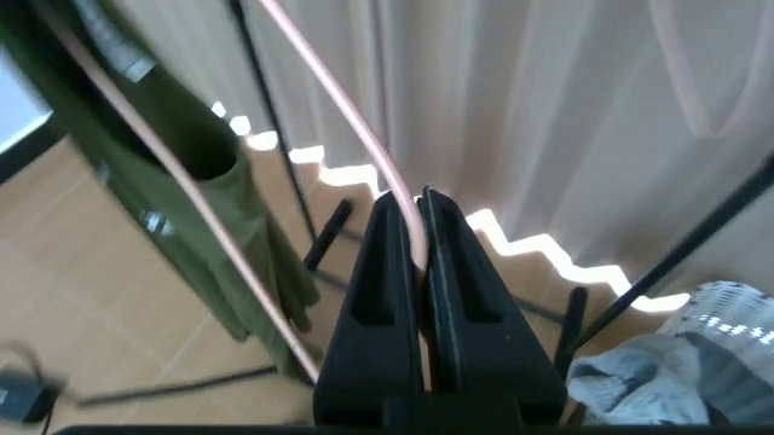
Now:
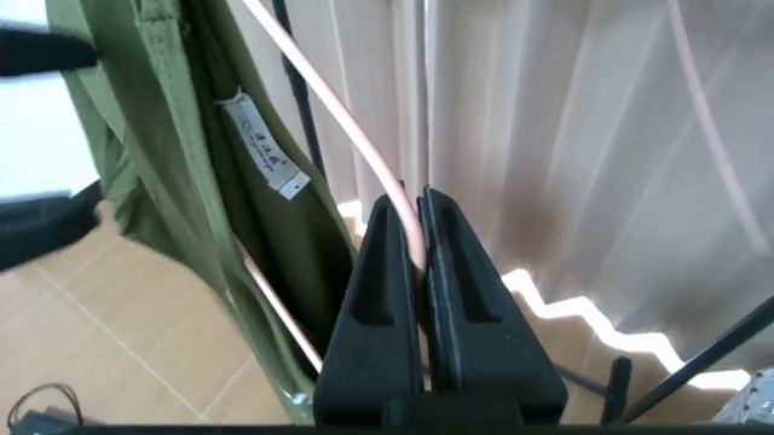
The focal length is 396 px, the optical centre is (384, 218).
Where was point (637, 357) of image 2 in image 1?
[593, 287]
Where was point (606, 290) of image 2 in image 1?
[565, 228]
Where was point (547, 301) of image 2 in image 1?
[510, 239]
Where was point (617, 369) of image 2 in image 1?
[574, 299]
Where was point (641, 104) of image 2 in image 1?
[600, 30]
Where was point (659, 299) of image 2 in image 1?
[613, 233]
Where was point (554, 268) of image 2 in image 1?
[516, 208]
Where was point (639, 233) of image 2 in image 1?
[595, 168]
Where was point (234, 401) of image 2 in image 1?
[200, 350]
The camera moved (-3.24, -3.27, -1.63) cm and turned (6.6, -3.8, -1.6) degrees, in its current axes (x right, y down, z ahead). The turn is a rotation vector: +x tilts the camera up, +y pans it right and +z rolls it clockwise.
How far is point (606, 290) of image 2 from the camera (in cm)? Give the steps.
In image 1: (565, 228)
Lens distortion: small
Without the rotation = (565, 228) rotated by (-6.6, 3.8, 1.6) degrees = (599, 281)
Disparity in y = 281 - 290 = -9 px, too small to triangulate
Depth ≈ 106.9 cm
